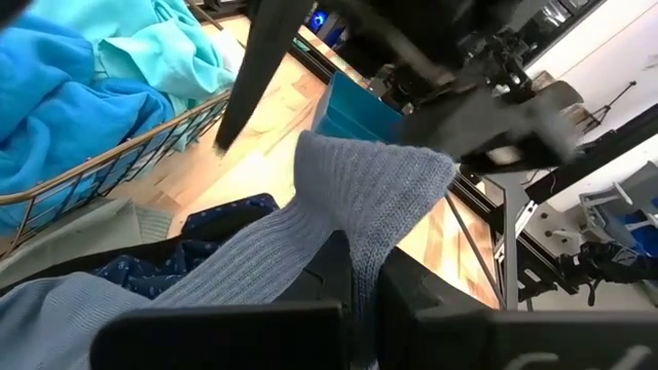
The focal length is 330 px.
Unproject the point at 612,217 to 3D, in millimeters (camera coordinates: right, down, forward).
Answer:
(3024, 308, 3543)

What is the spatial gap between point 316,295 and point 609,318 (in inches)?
1.72

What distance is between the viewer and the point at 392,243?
90 millimetres

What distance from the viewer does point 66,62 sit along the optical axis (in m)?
0.229

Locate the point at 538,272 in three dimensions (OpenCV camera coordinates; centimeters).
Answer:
(51.1, 20.8, 81.5)

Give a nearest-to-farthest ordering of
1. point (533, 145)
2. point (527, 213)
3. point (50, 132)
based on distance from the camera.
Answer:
point (533, 145) → point (50, 132) → point (527, 213)

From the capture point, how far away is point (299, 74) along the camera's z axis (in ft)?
2.248

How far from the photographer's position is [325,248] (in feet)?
0.297

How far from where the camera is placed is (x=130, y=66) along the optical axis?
0.888 ft

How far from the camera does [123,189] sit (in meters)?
0.321

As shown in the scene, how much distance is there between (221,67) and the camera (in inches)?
13.12

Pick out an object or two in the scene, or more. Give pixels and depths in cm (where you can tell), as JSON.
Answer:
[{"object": "ribbed grey-blue knit cloth", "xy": [339, 195], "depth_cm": 11.0}, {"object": "gold wire basket", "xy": [135, 144]}]

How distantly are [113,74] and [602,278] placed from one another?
0.989 m

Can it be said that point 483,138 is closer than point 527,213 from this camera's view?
Yes

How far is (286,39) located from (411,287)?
9.7 centimetres

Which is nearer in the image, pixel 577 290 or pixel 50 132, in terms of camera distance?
pixel 50 132

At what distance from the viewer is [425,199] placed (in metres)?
0.094

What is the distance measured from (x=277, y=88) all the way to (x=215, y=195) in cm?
29.0
